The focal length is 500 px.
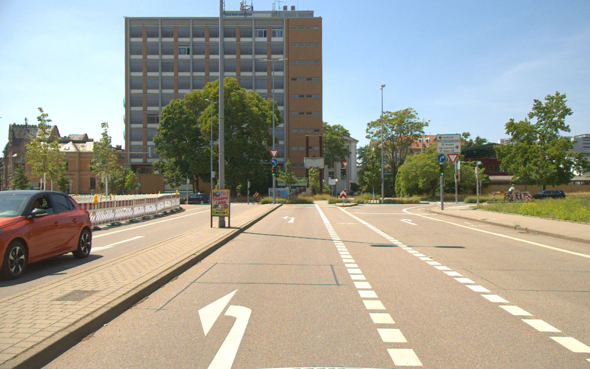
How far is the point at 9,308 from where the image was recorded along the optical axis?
18.7ft

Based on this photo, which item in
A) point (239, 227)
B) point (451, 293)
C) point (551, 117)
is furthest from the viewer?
point (551, 117)

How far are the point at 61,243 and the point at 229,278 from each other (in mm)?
3718

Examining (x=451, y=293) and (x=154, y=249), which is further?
(x=154, y=249)

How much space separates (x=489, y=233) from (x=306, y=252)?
9.21m

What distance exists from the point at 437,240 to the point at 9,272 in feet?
38.6

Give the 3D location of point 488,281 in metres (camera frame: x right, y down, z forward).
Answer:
(3.32, 1.59, 8.58)

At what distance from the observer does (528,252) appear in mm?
12883

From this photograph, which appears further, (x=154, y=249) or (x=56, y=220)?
(x=154, y=249)

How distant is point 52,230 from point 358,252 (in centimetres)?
683

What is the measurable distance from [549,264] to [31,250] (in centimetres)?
1027

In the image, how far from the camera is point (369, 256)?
1172 centimetres

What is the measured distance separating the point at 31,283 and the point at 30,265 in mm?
707

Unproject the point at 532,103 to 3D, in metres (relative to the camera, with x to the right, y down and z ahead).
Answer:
(36.91, -11.94, 77.51)

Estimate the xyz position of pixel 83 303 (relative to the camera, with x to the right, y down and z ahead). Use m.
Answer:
(-2.49, 1.35, 5.96)

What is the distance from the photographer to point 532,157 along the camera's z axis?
71891mm

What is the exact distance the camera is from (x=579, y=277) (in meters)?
9.09

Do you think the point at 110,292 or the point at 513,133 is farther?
the point at 513,133

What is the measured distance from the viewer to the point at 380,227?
20.5 meters

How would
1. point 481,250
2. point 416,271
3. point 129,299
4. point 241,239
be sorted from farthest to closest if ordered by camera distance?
point 241,239 > point 481,250 > point 416,271 > point 129,299

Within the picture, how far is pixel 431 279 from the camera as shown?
340 inches

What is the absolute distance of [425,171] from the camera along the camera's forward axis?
236 feet

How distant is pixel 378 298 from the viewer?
714 cm
